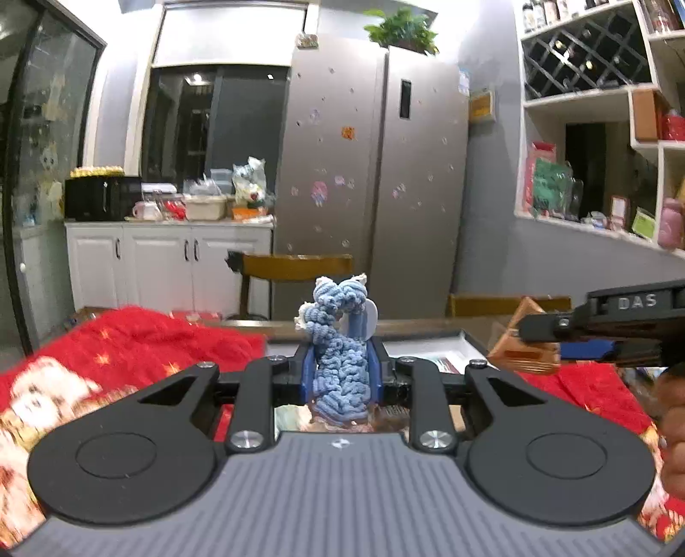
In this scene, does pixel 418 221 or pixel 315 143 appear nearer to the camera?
pixel 315 143

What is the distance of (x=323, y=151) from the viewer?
1.357m

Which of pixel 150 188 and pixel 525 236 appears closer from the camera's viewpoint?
pixel 525 236

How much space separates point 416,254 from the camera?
157.7 cm

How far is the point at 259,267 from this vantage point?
1.139m

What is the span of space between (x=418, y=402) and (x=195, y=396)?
0.059 metres

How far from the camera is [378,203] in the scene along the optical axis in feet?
4.821

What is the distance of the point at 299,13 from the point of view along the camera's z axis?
5.884 ft

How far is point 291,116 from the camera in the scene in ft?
4.221

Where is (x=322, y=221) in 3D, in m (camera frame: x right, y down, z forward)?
(-0.091, -0.224, 1.437)

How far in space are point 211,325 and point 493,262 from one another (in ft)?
4.306

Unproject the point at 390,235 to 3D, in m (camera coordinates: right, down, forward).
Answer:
(0.229, -0.168, 1.523)

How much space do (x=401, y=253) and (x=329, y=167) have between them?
0.539 meters

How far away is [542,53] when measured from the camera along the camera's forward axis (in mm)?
969

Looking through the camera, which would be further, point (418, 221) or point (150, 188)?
point (150, 188)

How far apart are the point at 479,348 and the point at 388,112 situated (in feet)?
4.122

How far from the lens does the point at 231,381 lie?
91mm
